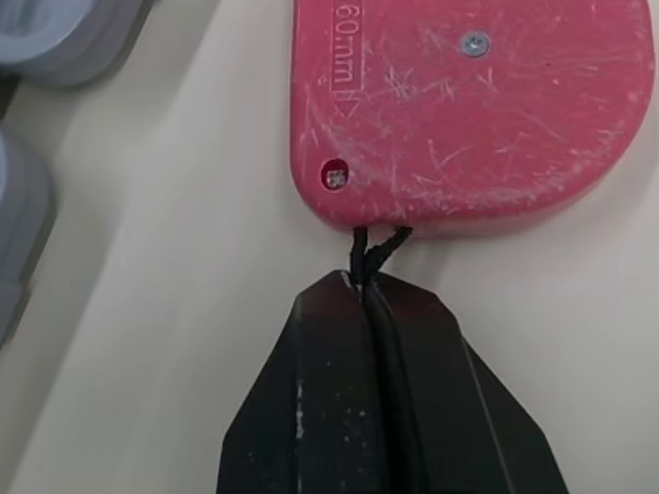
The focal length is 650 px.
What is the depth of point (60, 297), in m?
0.117
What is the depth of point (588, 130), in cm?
9.2
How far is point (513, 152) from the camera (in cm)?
9.3
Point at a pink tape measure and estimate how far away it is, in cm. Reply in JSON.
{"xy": [475, 56], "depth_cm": 9.6}
